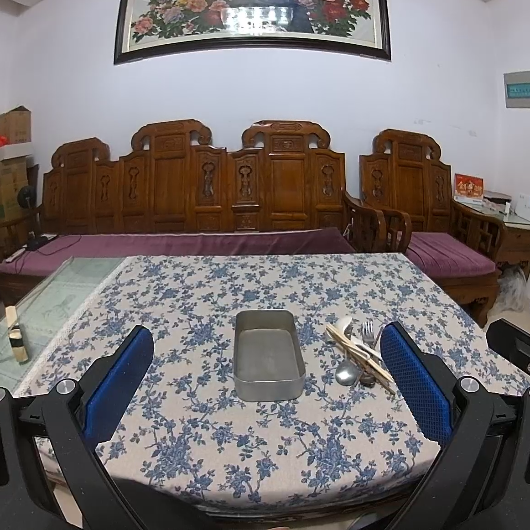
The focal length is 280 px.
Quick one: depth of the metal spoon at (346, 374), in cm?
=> It's 48.5 cm away.
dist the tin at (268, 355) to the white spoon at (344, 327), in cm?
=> Approximately 17.4 cm.
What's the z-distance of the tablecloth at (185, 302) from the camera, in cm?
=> Close to 72.0 cm.
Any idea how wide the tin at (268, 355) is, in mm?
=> Around 137 mm across.
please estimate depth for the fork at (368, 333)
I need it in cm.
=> Maybe 60.0 cm.
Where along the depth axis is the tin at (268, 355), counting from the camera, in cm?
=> About 54.2 cm.
